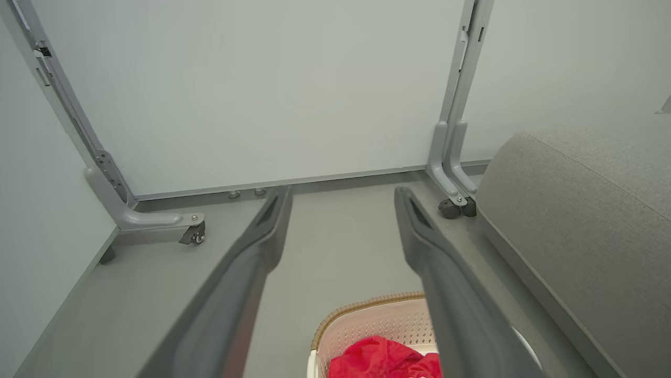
[request] Work out how far the spot at (580, 92) is from the camera's viewpoint. (in centimeters)
[reply] 82.5cm
[request] What's the distance from my viewpoint to the spot at (610, 140) in centimeters?
[reply] 44.1cm
[request] Need the closer of the spot at (583, 254) and the spot at (383, 48) to the camera.
[reply] The spot at (583, 254)
[request] Is the spot at (466, 111) set back farther from the camera than the spot at (370, 271)?
[reply] Yes
[request] Where along the depth axis is the spot at (293, 250), counting from the camera in centimeters?
[reply] 68.8cm
[request] what is distance between the spot at (580, 92) and the spot at (466, 111)
(in centimeters)
[reply] 42.7cm
[request] Please determine how far apart the spot at (583, 254) and the spot at (293, 250) are. (in centimeters)
[reply] 59.5cm
